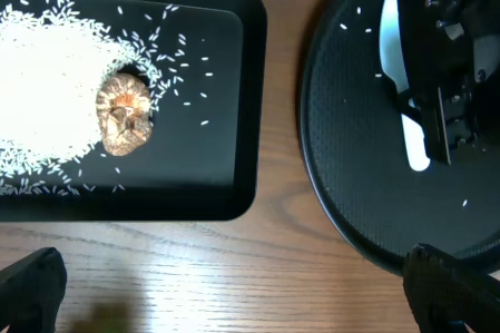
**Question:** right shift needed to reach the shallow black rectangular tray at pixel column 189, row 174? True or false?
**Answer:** False.

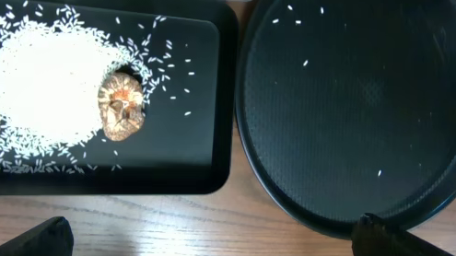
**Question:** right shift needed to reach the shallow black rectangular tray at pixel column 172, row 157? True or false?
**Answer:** False.

